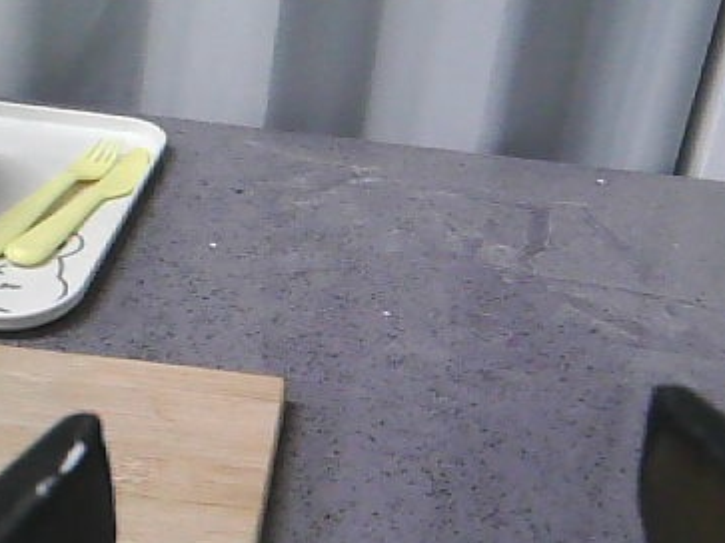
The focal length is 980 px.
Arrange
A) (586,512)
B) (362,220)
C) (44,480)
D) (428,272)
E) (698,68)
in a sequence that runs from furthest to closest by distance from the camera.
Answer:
1. (698,68)
2. (362,220)
3. (428,272)
4. (586,512)
5. (44,480)

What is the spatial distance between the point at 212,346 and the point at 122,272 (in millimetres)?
86

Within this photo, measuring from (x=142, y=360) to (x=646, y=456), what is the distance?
39.0cm

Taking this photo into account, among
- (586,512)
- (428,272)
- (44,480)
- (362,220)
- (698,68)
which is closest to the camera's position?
(44,480)

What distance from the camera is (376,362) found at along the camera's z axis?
0.50m

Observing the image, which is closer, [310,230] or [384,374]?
[384,374]

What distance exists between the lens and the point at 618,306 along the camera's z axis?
1.903 ft

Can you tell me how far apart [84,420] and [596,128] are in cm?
69.8

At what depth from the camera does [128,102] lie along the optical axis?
0.80 metres

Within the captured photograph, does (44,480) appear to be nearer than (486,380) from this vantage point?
Yes

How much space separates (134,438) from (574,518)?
0.19 metres

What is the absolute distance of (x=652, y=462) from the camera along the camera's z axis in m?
0.11

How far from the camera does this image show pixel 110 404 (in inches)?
16.71

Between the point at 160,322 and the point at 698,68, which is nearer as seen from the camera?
the point at 160,322

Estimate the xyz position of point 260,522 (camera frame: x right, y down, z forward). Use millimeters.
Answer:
(-38, 94, 380)

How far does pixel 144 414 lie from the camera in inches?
16.61

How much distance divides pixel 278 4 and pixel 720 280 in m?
0.37

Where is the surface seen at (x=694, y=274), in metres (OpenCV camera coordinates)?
(0.210, 0.002, 0.625)

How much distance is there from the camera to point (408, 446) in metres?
0.45

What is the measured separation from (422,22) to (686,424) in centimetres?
65.9

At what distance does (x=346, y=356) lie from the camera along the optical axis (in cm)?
50.5

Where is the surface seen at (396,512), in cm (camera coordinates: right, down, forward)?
(1.4, 9.8, 41.2)

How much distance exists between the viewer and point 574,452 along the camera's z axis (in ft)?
1.50
